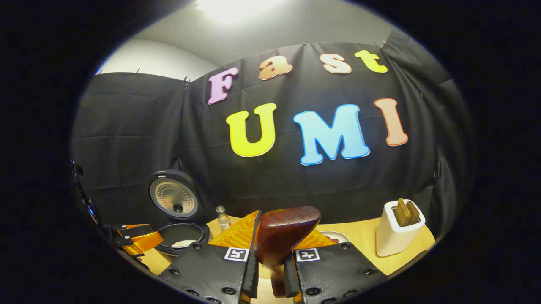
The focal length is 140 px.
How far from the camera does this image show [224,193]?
32.10 inches

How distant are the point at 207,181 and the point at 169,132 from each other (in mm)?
550

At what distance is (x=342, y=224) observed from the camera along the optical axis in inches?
20.82

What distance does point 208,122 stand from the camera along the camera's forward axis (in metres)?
0.85

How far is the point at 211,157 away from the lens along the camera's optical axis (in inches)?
32.84

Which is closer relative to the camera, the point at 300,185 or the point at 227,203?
the point at 300,185

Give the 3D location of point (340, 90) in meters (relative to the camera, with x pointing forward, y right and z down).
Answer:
(0.608, 0.377, -0.405)

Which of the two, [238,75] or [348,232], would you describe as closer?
[348,232]

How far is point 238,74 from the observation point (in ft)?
2.67

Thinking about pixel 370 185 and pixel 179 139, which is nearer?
pixel 370 185

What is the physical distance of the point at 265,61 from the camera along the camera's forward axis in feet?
2.43

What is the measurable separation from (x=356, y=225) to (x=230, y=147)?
0.85m

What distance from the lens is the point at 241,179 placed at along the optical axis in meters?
0.77

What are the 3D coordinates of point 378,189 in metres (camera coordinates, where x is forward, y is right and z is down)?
(0.532, 0.556, 0.207)

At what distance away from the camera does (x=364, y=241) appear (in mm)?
335

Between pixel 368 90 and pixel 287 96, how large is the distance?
0.50 m

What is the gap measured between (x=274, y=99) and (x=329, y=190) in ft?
2.08
